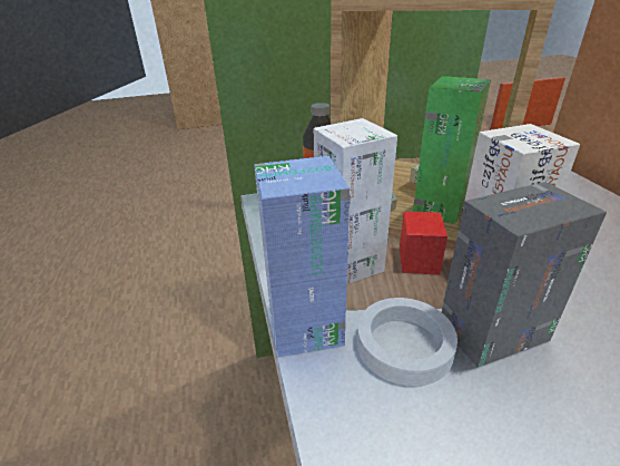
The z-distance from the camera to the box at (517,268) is 14 inches.
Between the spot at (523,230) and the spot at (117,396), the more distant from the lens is the spot at (117,396).
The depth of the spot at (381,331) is 18 inches.
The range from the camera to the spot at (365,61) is 24 inches.
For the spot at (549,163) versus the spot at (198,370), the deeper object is the spot at (198,370).
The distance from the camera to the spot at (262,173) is 15 inches.
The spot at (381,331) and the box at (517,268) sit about 7 inches from each other.
